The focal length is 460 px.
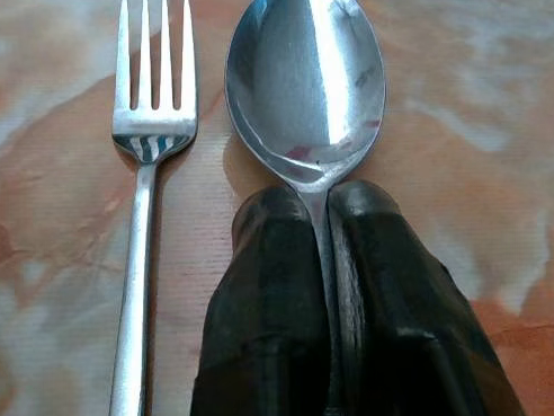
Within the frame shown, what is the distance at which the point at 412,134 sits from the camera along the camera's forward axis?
13.4cm

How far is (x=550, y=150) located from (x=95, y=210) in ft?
0.428

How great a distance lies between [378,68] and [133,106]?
70 mm

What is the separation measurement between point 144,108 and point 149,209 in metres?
0.033

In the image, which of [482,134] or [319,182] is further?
[482,134]

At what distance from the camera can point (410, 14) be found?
17.2cm

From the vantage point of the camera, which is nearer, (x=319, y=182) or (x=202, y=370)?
(x=202, y=370)

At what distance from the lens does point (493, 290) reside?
11.1 centimetres

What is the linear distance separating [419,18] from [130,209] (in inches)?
5.06

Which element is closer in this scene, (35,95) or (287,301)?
(287,301)

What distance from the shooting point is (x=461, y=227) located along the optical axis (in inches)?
4.71

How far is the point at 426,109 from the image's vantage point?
14.1 centimetres

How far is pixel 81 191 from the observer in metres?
0.114

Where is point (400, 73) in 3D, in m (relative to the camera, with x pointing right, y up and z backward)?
(0.040, 0.044, -0.150)

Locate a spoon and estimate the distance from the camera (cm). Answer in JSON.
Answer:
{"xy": [305, 74], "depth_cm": 11.8}

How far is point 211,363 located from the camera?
63 millimetres

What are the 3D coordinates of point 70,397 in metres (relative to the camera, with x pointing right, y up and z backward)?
(-0.041, -0.038, -0.089)

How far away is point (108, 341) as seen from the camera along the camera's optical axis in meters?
0.095
